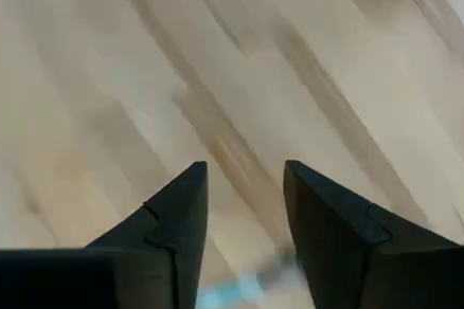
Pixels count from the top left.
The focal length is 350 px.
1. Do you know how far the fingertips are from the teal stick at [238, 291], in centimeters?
16.3 centimeters.
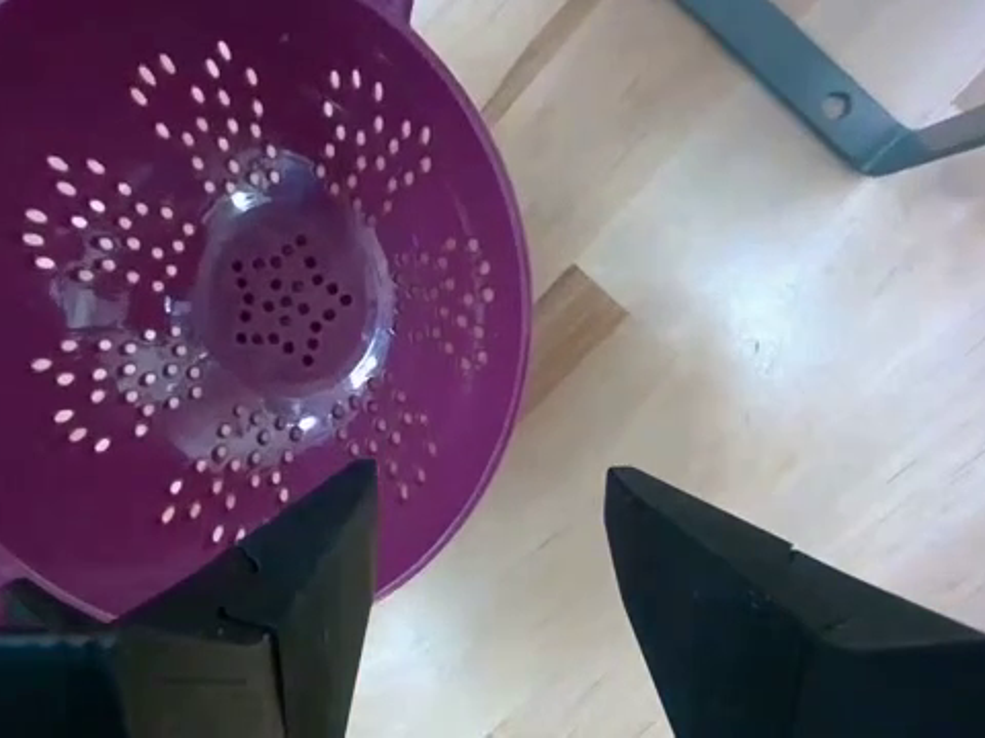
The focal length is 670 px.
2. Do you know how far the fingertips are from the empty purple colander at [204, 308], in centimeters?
12.5 centimeters.
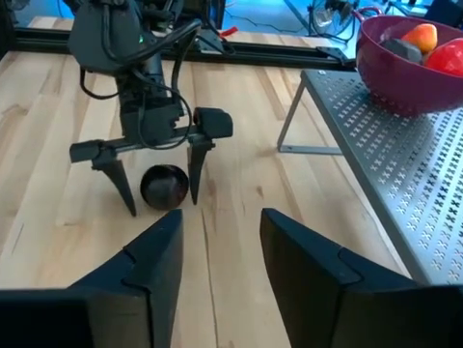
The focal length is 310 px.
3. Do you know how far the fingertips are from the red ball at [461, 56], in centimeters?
32.2 centimeters.
